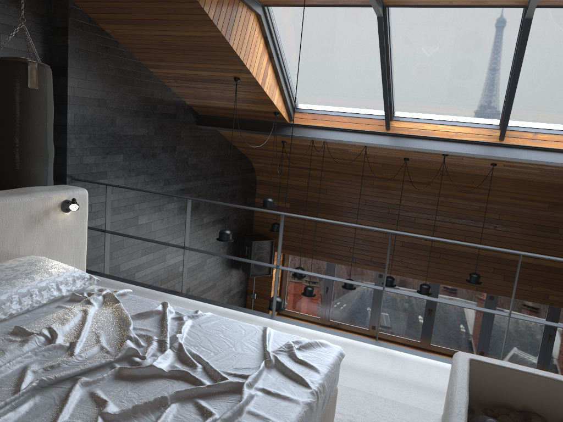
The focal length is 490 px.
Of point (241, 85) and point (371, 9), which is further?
point (241, 85)

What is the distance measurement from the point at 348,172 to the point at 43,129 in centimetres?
532

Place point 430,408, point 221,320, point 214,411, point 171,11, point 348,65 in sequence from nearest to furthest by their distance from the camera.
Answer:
1. point 214,411
2. point 221,320
3. point 430,408
4. point 171,11
5. point 348,65

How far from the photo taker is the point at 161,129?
20.4 feet

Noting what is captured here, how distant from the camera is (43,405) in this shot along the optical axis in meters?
1.70

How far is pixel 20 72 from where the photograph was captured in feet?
11.6

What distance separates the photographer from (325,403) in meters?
2.16

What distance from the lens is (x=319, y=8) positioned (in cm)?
514

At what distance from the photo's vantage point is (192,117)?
22.4ft

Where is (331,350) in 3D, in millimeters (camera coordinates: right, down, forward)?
(237, 669, 2322)

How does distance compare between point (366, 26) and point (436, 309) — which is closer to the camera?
point (366, 26)

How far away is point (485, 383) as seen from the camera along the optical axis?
2.47 m

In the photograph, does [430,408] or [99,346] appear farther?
[430,408]

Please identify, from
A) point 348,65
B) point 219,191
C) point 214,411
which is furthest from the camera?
point 219,191

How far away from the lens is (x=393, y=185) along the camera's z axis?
811cm

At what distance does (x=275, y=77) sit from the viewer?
19.3 feet

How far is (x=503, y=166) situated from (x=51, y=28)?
5.47 m

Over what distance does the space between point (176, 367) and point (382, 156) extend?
5525 mm

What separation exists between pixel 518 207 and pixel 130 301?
21.8ft

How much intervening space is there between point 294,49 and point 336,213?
12.1ft

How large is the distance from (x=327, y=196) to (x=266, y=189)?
1.19m

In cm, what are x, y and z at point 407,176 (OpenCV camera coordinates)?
(197, -53, 765)

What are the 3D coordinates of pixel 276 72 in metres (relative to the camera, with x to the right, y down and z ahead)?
(-0.06, -1.65, 5.83)
